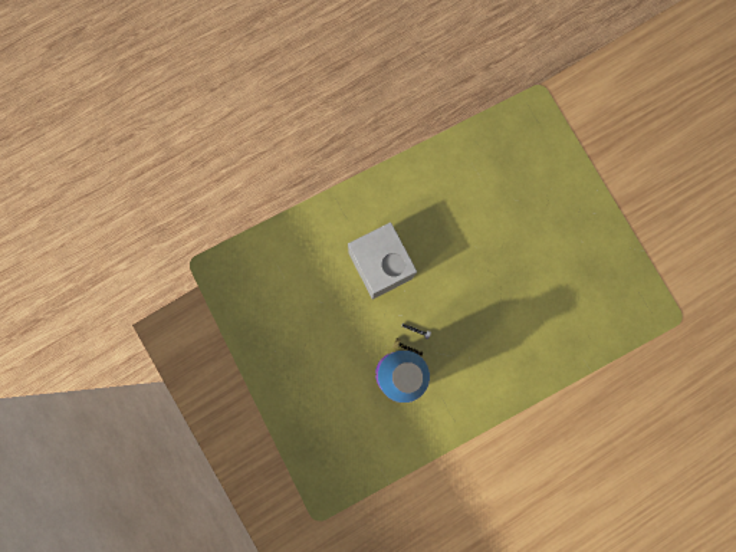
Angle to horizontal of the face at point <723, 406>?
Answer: ~0°
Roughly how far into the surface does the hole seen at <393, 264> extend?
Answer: ~0.8 cm
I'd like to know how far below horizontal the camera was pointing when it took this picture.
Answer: ~82°
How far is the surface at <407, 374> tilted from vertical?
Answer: ~90°
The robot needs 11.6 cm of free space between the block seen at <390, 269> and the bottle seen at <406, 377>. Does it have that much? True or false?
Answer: false
